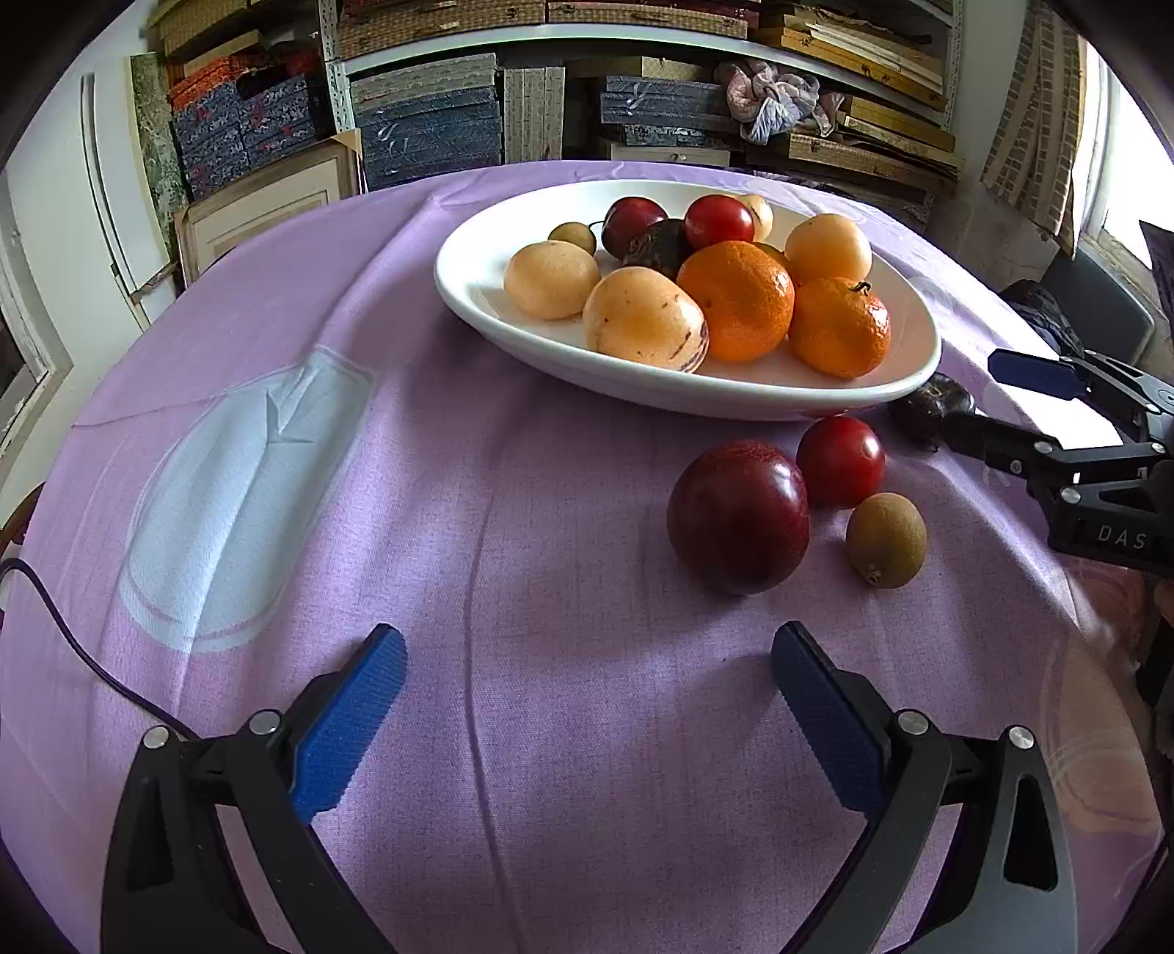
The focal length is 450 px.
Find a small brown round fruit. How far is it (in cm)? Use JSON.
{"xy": [886, 528], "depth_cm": 11.2}
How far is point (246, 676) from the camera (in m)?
0.101
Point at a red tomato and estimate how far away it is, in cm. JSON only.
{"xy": [715, 220], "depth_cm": 15.4}
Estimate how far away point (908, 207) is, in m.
0.985
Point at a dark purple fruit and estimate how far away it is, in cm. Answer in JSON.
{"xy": [739, 525], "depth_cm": 10.3}
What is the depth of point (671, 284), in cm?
13.1
